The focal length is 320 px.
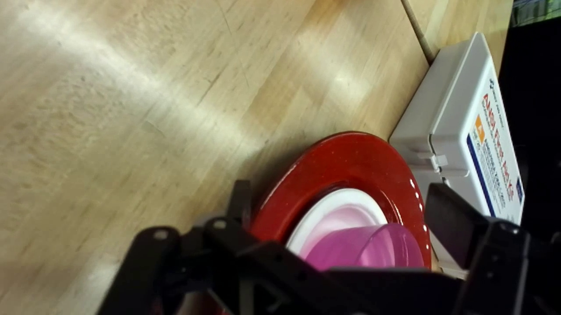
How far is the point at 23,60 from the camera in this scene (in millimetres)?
120

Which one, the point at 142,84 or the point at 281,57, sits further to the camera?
the point at 281,57

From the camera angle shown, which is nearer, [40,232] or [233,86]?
[40,232]

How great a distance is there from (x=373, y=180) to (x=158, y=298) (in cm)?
21.0

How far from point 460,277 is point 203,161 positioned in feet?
1.19

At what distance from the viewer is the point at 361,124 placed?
0.931 feet

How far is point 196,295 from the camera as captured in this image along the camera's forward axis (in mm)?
166

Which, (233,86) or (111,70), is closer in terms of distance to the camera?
(111,70)

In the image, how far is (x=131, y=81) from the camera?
5.78 inches

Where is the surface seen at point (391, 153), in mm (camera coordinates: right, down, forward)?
(92, -3, 266)

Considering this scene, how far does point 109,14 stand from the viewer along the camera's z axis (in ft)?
0.46

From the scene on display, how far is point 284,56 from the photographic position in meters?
0.22

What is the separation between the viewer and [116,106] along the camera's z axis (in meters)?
0.14

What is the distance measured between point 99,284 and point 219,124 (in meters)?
0.10

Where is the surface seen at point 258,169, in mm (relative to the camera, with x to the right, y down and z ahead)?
(-14, 8, 199)

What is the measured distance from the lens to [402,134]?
310 mm

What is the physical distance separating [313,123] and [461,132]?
0.439 ft

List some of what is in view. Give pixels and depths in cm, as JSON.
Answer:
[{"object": "larger red plate", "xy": [350, 153], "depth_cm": 23.3}, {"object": "small white plate", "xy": [355, 196], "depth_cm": 23.9}, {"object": "pink translucent cup", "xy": [341, 249], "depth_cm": 21.2}]
